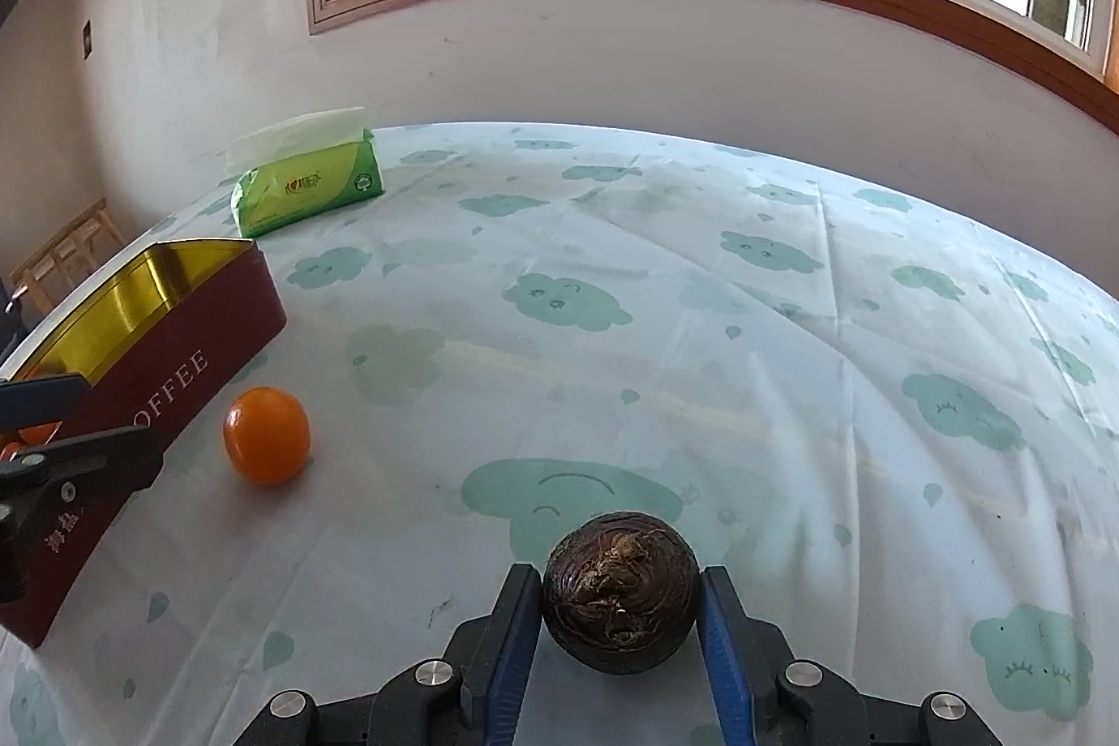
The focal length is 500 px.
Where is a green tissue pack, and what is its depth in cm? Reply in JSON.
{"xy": [310, 180], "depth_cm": 30.9}
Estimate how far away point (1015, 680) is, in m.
0.11
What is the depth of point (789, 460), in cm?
17.1
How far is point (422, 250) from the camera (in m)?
0.28
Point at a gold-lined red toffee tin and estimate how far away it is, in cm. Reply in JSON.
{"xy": [233, 306], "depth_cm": 18.6}
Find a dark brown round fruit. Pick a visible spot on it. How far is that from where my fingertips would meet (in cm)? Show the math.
Where the fingertips would meet: pixel (619, 586), depth ≈ 12.9 cm
Dark brown round fruit: pixel (620, 589), depth ≈ 10.7 cm
Ahead = object depth - fingertip depth = 10.7 - 12.9 = -2.2 cm
Right of the fingertips ≈ 0.0 cm
Down from the fingertips ≈ -0.5 cm
Straight-line distance = √(ahead² + right² + down²) = √((-2.2)² + 0.0² + (-0.5)²) = 2.3 cm
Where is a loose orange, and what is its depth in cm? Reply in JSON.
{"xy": [266, 434], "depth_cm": 14.0}
